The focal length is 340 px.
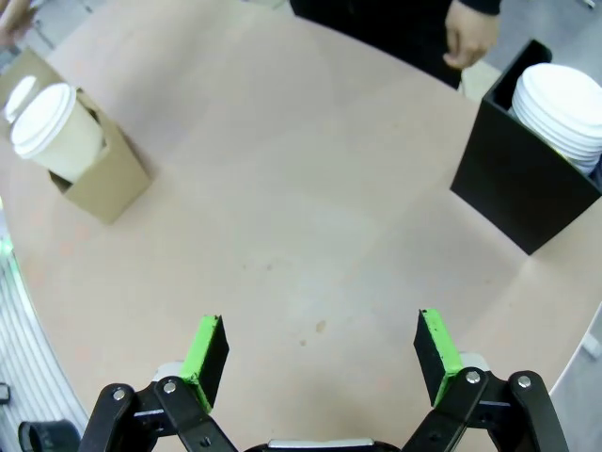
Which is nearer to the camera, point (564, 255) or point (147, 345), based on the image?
point (564, 255)

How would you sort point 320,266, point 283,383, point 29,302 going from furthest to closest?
point 29,302
point 320,266
point 283,383

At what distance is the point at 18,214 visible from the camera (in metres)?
0.47

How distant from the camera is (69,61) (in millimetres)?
610

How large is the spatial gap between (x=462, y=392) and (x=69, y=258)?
0.49 metres

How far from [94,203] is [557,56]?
2195 millimetres

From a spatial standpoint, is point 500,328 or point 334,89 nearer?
point 500,328

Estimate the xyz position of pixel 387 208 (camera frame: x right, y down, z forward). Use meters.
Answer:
(0.086, -0.024, 0.338)

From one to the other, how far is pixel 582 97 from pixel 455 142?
17.1 cm

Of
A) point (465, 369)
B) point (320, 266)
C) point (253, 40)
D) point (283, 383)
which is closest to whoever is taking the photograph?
point (465, 369)

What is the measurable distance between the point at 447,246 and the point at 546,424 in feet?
0.87

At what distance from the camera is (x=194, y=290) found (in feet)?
1.14

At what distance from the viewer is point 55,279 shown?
0.40 meters

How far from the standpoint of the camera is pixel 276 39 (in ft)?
1.51

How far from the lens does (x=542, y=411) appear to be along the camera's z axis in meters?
0.07

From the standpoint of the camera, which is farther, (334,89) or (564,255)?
(334,89)

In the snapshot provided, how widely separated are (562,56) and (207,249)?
2148 mm

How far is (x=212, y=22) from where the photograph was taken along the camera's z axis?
51.7 cm

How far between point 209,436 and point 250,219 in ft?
0.98

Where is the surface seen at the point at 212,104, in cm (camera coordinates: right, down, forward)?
(-12.2, -17.6, 43.7)

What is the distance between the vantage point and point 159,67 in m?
0.50

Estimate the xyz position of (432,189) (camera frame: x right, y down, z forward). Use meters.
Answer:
(0.135, -0.044, 0.335)

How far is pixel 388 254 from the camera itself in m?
0.32
